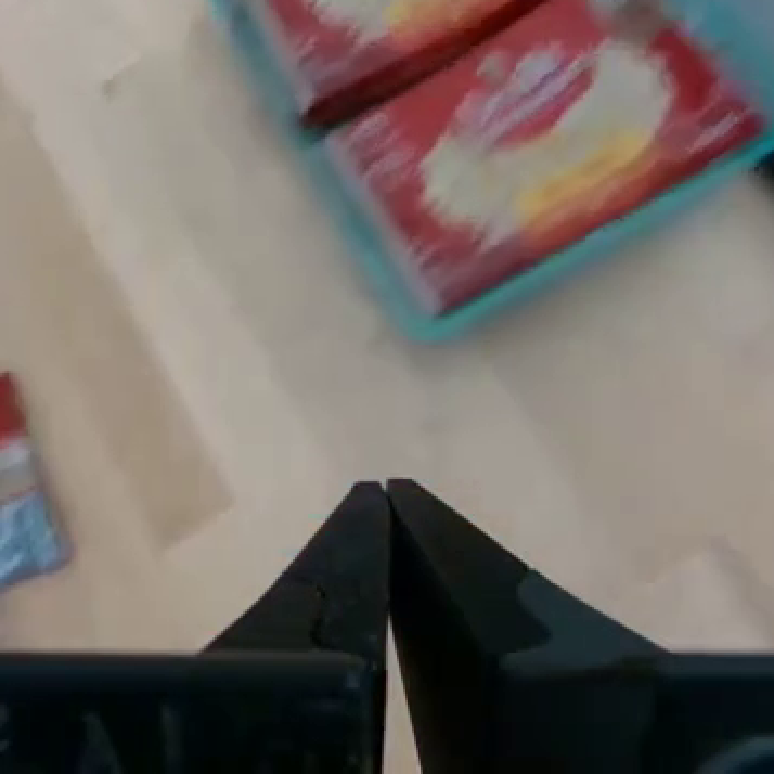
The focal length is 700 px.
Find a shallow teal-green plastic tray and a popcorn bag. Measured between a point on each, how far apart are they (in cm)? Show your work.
Shallow teal-green plastic tray: at (749, 55), depth ≈ 28.7 cm
Popcorn bag: at (590, 109), depth ≈ 30.6 cm
Difference across the image ≈ 6.1 cm
Depth difference = 30.6 − 28.7 = 1.9 cm
Straight-line distance = √(difference across the image² + depth difference²) = √(6.1² + 1.9²) = 6.4 cm
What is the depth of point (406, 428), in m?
0.344
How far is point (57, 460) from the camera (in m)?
0.369
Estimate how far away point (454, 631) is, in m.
0.069
